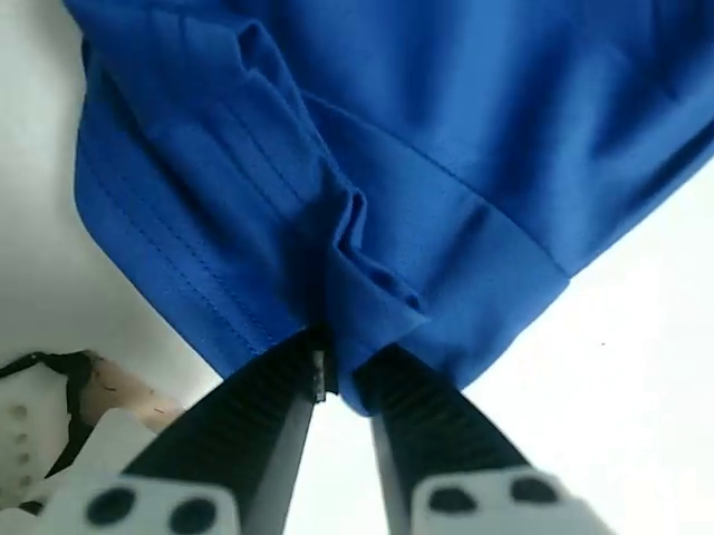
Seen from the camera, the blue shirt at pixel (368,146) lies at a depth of 139mm.
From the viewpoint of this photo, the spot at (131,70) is 125mm away.
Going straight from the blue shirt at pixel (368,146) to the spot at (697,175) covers 103mm.
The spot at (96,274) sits 151mm from the camera.
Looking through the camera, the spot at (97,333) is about 158mm away.
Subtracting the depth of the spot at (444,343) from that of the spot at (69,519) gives -84mm.
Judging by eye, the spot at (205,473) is 81mm from the camera.
